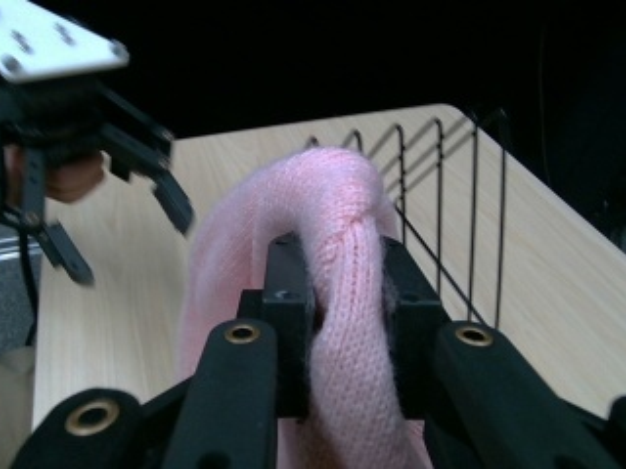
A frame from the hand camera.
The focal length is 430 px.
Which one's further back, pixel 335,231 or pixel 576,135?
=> pixel 576,135
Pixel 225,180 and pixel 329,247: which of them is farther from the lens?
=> pixel 225,180
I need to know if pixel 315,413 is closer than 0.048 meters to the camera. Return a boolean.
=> false
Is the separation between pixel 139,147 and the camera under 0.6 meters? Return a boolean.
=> true
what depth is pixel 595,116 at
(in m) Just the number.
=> 1.32
